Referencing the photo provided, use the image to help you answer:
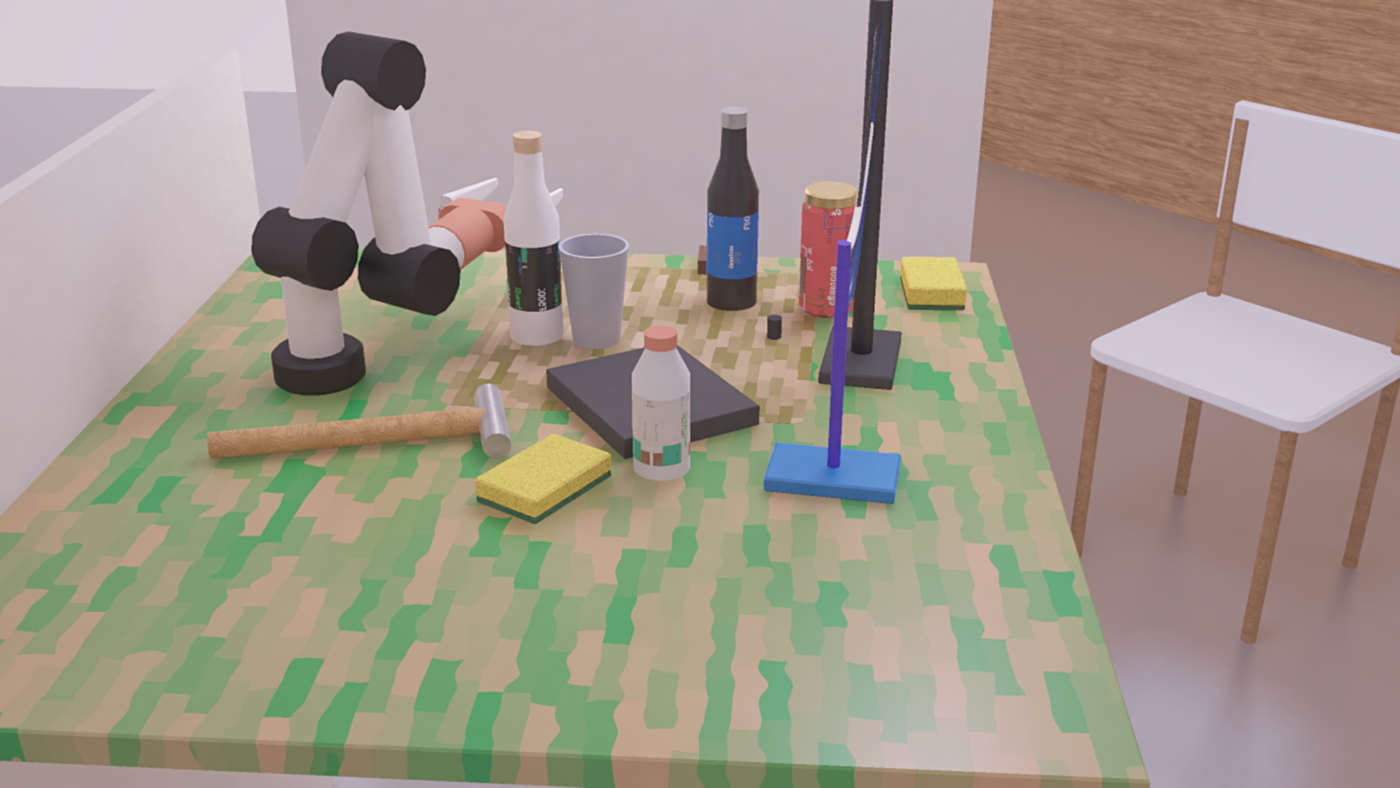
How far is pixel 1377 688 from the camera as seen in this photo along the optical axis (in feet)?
8.393

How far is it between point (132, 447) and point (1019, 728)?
2.878ft

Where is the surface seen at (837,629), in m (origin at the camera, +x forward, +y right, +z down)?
(1.151, 0.107, 0.184)

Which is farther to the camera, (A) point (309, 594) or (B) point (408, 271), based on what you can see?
(B) point (408, 271)

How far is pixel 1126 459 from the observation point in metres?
3.306

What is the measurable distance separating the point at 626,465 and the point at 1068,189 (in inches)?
156.55

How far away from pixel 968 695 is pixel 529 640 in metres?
0.334

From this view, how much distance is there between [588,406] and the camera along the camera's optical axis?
1.450 metres

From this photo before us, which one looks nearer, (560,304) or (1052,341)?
(560,304)

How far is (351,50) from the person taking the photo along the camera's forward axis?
1.491 m

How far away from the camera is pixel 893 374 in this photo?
1.541 metres

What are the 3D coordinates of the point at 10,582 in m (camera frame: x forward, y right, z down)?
(1.205, -0.564, 0.154)

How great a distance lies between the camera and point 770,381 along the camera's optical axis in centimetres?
155.5

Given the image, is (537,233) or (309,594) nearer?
(309,594)

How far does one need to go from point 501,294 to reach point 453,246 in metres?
0.204

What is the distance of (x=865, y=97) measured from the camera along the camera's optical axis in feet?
4.813

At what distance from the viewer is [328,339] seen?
151.8 centimetres

